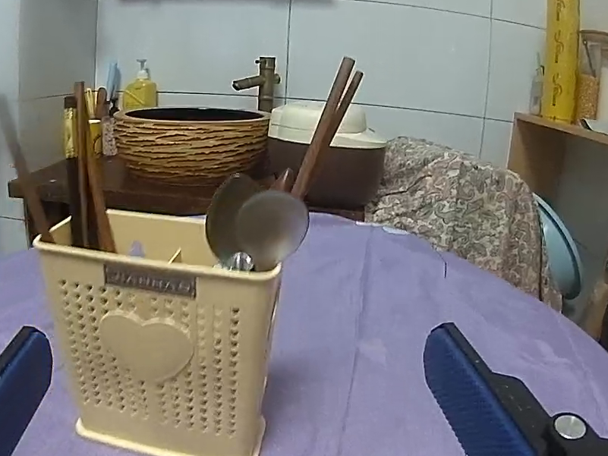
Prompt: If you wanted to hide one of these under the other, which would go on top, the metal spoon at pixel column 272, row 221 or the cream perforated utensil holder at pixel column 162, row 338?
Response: the cream perforated utensil holder

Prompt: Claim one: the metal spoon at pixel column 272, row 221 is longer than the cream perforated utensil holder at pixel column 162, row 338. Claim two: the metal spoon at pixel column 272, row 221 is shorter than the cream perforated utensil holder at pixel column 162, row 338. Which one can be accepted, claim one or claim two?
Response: claim two

